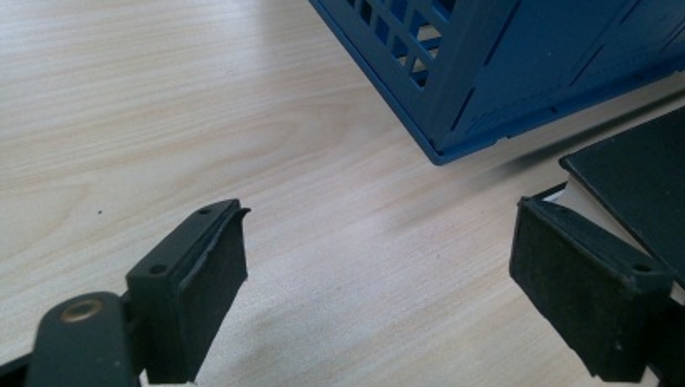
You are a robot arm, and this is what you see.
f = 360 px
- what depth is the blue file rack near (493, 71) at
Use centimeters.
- The depth is 14.2 cm.
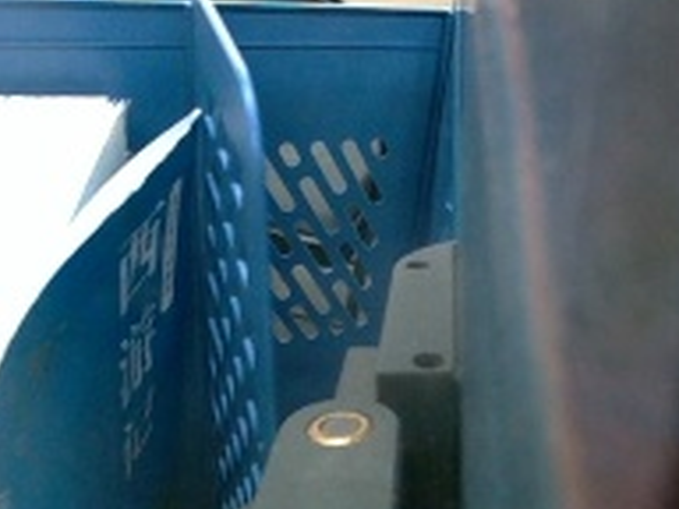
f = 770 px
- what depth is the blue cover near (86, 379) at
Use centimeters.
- The depth is 18.8 cm.
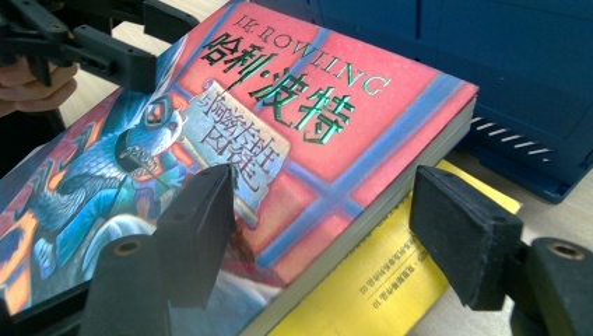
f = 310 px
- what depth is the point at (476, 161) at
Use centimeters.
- The depth is 16.7 cm.
